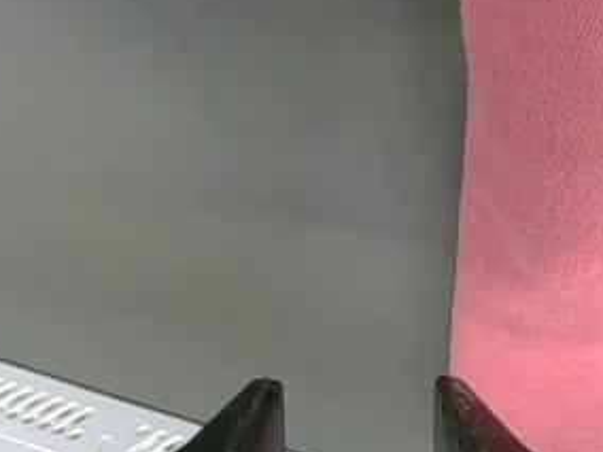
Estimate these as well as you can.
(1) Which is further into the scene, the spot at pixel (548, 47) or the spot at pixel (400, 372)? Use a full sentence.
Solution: Given the spot at pixel (548, 47) and the spot at pixel (400, 372), the farther one from the lens is the spot at pixel (400, 372).
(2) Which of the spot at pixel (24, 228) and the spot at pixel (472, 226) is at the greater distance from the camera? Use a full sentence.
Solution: Comparing the spot at pixel (472, 226) and the spot at pixel (24, 228), the more distant object is the spot at pixel (24, 228).
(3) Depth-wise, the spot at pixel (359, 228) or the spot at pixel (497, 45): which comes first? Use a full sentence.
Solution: Comparing how far the spot at pixel (359, 228) and the spot at pixel (497, 45) are from the camera, the nearer is the spot at pixel (497, 45).
